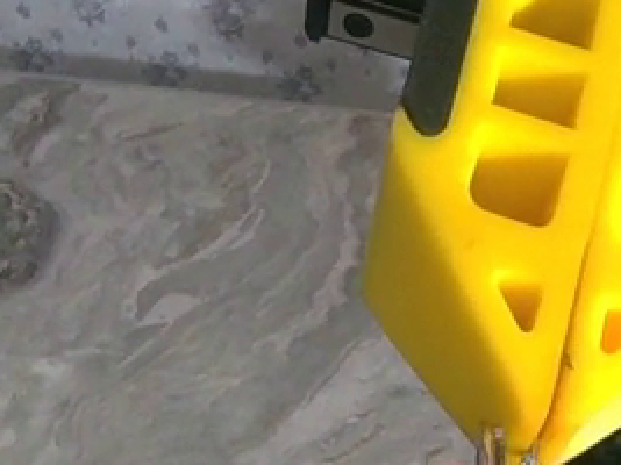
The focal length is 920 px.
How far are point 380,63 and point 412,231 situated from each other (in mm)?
673

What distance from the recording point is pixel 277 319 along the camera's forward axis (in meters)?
0.523

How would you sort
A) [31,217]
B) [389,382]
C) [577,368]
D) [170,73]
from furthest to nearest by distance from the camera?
[170,73] > [31,217] > [389,382] > [577,368]

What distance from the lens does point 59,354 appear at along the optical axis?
0.507 meters

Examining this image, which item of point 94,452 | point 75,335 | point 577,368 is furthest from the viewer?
point 75,335

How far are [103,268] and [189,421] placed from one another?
13.1cm

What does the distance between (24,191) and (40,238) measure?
51mm

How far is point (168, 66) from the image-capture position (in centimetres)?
80.7

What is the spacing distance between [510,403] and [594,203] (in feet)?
0.080

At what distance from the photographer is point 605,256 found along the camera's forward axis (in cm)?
9.9

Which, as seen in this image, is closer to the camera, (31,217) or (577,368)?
(577,368)

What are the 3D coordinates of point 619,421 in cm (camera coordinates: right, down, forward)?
(3.6, 2.2, 10.4)

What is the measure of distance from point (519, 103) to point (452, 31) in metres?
0.012

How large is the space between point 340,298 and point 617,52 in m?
0.435

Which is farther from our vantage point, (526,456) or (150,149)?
(150,149)

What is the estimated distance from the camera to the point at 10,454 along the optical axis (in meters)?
0.458

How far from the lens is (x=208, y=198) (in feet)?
2.014

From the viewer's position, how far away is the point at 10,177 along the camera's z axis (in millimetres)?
632

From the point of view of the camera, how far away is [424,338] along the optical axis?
11.0 cm

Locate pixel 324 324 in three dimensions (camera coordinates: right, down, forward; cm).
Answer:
(0.9, 5.1, 52.1)

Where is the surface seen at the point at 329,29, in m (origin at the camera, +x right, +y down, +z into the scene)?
(0.004, -0.039, 0.175)

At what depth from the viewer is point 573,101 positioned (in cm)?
10.7

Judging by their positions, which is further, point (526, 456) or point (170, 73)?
point (170, 73)
